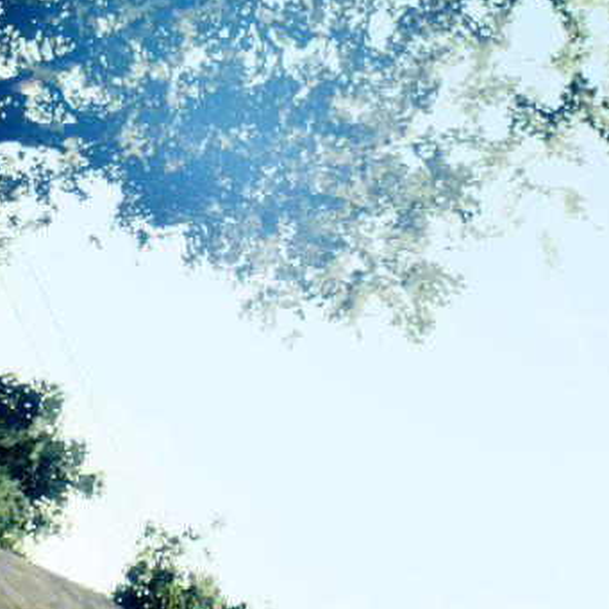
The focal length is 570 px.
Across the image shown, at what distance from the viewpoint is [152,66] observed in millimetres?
14045

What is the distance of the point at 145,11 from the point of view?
6.66 meters

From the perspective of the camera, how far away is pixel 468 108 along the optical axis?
7.34m

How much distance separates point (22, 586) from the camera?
982cm

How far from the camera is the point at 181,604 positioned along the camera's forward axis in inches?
2002

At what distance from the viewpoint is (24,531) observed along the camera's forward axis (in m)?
74.3

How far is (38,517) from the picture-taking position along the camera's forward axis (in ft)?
232

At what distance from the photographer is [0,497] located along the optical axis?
6364 centimetres

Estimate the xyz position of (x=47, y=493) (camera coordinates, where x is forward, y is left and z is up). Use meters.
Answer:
(74.15, 33.14, -23.41)

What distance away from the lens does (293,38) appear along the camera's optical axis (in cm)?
1123
